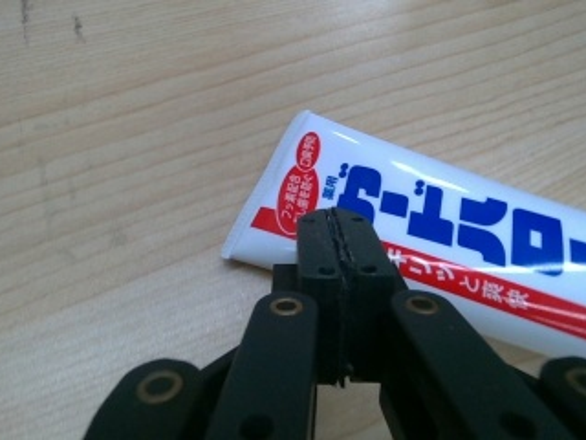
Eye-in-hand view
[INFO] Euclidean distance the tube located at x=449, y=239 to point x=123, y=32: 0.154 meters
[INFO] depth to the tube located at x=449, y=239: 0.117 meters
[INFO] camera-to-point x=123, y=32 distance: 0.167 meters
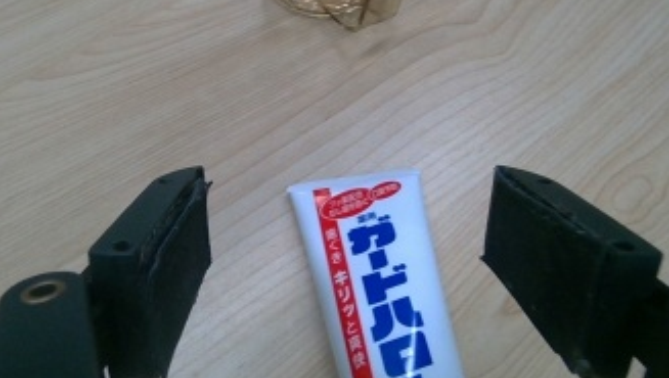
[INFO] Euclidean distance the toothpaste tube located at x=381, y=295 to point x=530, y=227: 0.096 meters
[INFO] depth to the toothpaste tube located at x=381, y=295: 0.175 meters
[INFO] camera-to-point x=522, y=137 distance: 0.228 meters
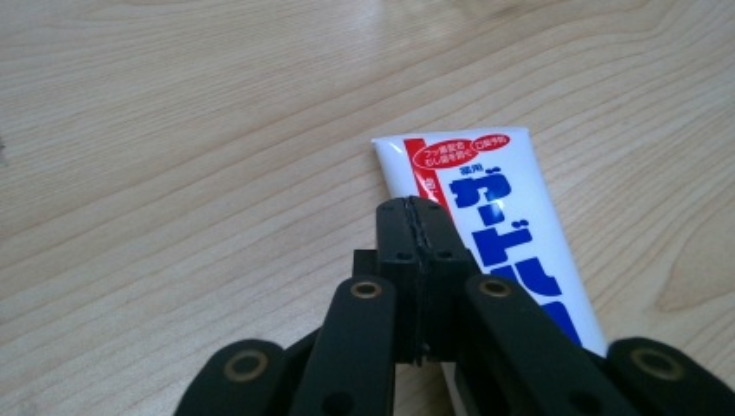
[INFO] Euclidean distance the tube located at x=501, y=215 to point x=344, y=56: 0.101 meters
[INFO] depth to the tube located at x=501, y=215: 0.126 meters
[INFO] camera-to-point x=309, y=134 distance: 0.153 meters
